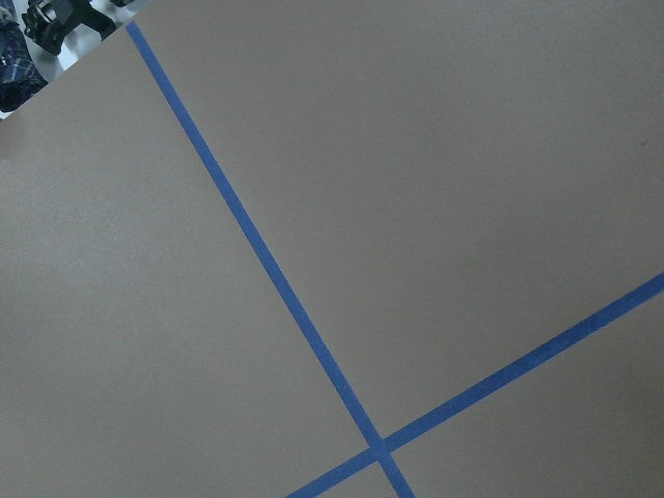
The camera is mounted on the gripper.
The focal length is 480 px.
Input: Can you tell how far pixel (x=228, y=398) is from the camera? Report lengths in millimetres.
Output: 365 mm
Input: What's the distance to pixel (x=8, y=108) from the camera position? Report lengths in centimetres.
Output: 52.7 cm
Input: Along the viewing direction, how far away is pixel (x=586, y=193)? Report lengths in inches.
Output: 12.7 in
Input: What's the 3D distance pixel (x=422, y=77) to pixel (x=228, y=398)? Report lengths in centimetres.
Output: 28.0 cm
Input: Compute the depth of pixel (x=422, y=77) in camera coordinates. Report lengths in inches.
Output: 14.0 in
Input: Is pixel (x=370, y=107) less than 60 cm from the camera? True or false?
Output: true
